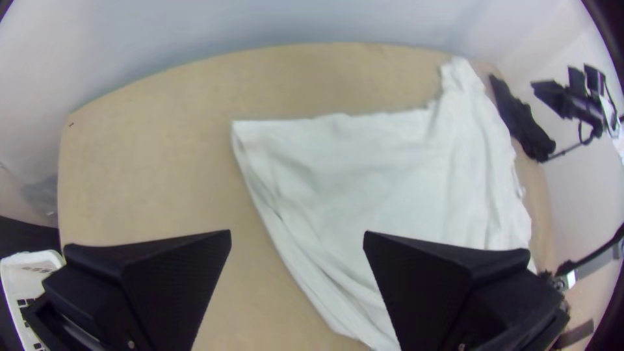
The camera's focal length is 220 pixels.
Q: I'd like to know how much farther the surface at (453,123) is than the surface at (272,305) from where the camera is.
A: Just about 11.4 centimetres.
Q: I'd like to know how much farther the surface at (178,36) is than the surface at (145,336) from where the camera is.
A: Just about 21.4 centimetres.
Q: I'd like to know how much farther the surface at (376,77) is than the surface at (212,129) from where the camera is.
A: Just about 6.4 centimetres.
